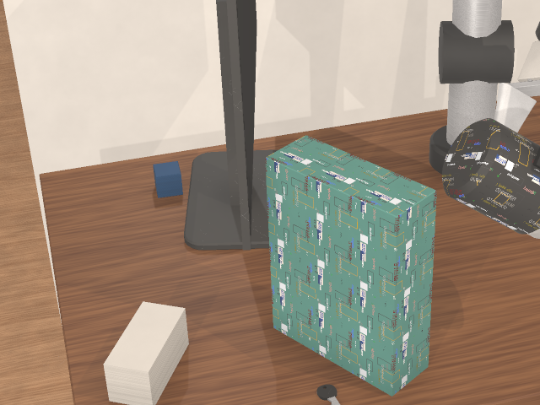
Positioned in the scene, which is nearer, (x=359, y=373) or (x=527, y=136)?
(x=359, y=373)

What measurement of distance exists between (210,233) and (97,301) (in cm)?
16.7

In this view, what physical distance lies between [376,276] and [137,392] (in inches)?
10.32

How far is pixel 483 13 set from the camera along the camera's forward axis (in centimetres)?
132.4

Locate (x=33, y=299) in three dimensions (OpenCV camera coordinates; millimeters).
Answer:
(-503, 205, 2350)

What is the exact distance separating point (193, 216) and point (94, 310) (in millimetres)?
195

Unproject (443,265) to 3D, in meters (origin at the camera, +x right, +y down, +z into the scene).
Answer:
(0.199, 0.072, 1.268)

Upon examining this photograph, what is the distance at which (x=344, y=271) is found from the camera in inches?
41.60

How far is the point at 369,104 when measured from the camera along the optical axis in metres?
1.822

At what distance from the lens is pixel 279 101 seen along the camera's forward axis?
177.8 cm

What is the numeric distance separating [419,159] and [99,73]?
0.520 metres

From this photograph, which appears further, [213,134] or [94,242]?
[213,134]

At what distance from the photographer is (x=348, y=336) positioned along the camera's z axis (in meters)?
1.095

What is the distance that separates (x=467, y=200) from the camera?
1016 millimetres

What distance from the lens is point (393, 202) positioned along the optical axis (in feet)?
3.258

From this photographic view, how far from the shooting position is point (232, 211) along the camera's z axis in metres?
1.363

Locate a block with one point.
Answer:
(146,354)

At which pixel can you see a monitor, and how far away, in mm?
(210, 168), 1452 mm

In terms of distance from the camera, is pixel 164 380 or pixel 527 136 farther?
pixel 527 136
